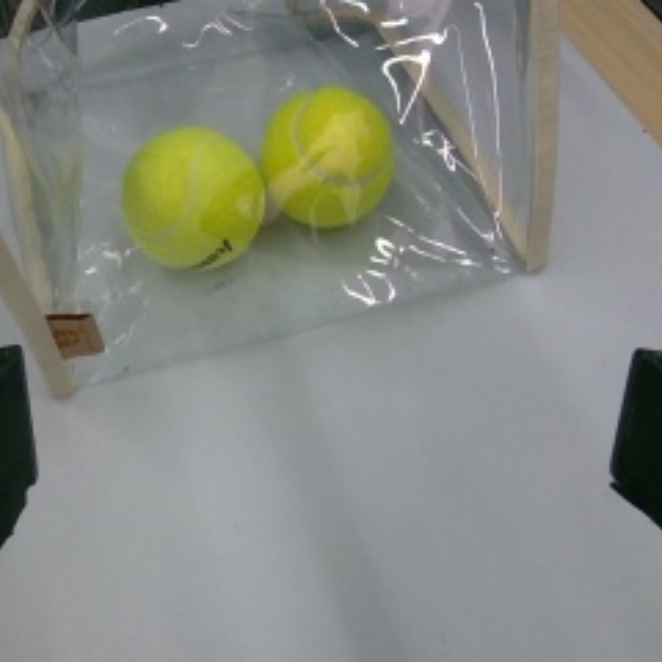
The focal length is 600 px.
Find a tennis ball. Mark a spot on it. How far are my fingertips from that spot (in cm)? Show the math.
Where the fingertips would meet: at (319, 365), depth ≈ 11.2 cm
Tennis ball: at (194, 186), depth ≈ 26.5 cm
Ahead = object depth - fingertip depth = 26.5 - 11.2 = 15.3 cm
Right of the fingertips ≈ -4.3 cm
Down from the fingertips ≈ -7.0 cm
Total distance = sqrt(ahead^2 + right^2 + down^2) = sqrt(15.3^2 + (-4.3)^2 + (-7.0)^2) = 17.4 cm
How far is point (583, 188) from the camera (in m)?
0.331
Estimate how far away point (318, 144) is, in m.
0.273
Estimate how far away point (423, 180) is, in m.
0.331
